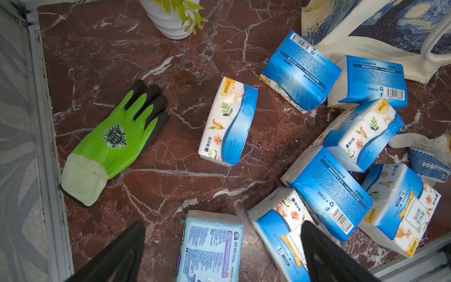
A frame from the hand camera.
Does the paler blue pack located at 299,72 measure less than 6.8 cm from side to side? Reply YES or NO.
NO.
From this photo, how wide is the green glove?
9.4 cm.
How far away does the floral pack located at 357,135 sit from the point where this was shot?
28.0 cm.
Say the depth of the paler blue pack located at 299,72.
30.6 cm.
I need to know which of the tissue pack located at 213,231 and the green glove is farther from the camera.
The green glove.
